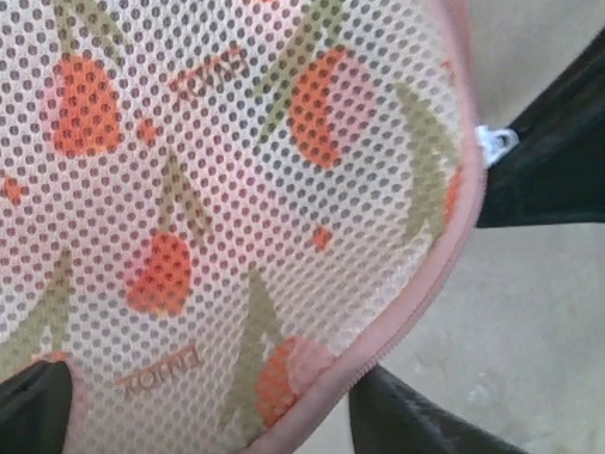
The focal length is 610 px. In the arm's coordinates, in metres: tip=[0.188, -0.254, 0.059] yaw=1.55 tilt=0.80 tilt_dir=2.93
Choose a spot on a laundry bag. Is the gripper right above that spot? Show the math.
Laundry bag: pixel (118, 160)
Spot straight below the gripper: (207, 369)
Error right in the picture: about -0.021 m
Error up in the picture: about 0.050 m
Picture right, in the arm's axes = (cos(yaw), sin(yaw)) = (cos(1.55), sin(1.55)) = (0.021, 1.000)
Picture up, in the arm's axes = (-sin(yaw), cos(yaw)) = (-1.000, 0.021)
Move = error right * picture right + error up * picture up = -0.021 * (0.021, 1.000) + 0.050 * (-1.000, 0.021) = (-0.050, -0.020) m
Goal = tip + move = (0.188, -0.254) + (-0.050, -0.020) = (0.138, -0.274) m
Distance to move = sqrt((-0.050)^2 + (-0.020)^2) = 0.054 m
Lined up (within 0.02 m)? 0.054 >= 0.02, so no
